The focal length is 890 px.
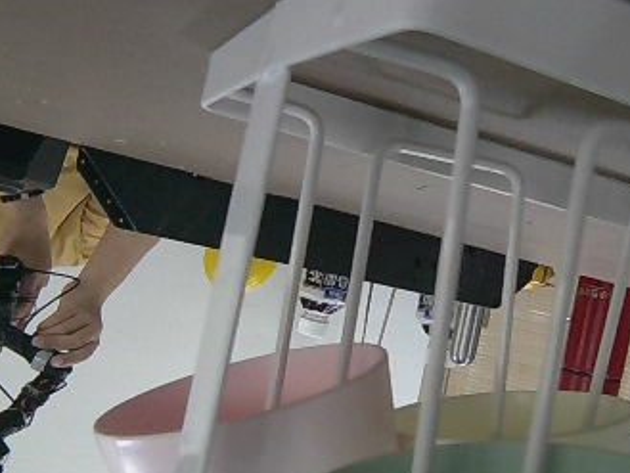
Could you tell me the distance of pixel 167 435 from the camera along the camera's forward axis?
0.198m

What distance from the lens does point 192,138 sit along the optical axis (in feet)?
1.396

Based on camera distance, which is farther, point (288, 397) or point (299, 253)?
point (288, 397)

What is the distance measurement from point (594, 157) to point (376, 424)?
9.0 cm

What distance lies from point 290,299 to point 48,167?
17.24 inches

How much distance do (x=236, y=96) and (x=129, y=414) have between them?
0.288 ft

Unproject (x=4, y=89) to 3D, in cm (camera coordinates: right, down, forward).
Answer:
(-13.1, -6.3, 40.0)

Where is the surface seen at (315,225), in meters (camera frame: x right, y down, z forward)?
(0.000, -0.008, 0.665)

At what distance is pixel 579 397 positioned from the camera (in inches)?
10.32

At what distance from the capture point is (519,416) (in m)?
0.252

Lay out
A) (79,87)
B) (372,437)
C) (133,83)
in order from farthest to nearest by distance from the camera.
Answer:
(79,87), (133,83), (372,437)

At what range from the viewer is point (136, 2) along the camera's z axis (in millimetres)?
206

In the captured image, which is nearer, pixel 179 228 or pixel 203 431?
pixel 203 431

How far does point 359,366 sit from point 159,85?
124 millimetres

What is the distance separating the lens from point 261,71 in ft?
0.592

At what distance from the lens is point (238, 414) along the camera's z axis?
0.823ft

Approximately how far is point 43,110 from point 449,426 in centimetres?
28.0

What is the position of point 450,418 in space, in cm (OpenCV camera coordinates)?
(3.9, 5.2, 25.0)

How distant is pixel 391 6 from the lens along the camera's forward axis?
125 mm

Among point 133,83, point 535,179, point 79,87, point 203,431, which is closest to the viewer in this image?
point 203,431

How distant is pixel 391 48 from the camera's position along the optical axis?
0.146 metres

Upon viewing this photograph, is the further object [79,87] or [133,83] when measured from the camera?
[79,87]

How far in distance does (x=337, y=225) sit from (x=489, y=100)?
1.496ft
